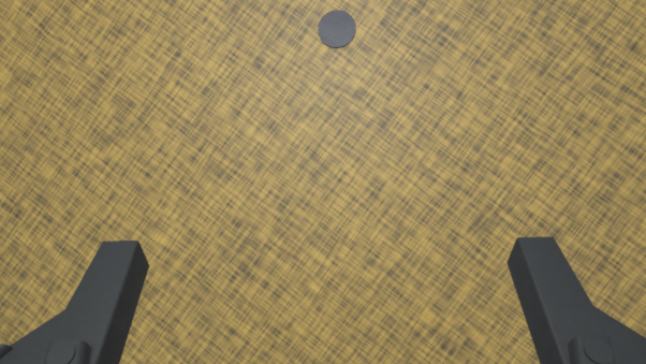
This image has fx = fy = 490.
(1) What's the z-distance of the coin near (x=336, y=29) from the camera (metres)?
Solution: 0.336 m
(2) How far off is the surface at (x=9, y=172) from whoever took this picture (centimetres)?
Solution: 35.8 cm
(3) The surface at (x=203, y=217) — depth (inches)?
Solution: 13.5 in
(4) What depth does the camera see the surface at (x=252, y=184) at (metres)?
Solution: 0.340 m
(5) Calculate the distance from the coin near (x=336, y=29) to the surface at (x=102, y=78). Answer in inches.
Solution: 6.7 in
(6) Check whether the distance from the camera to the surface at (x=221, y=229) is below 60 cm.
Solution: yes
